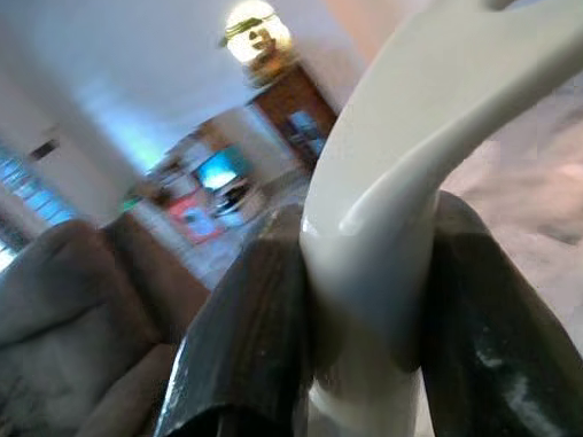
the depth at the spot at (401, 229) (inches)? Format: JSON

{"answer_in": 2.4}

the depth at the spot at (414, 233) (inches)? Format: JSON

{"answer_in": 2.5}

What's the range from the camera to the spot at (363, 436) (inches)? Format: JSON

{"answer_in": 3.6}

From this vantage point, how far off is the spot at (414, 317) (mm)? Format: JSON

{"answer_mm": 72}

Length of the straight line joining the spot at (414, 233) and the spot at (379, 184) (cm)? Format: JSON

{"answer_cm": 0.9}

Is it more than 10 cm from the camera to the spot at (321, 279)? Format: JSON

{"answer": false}

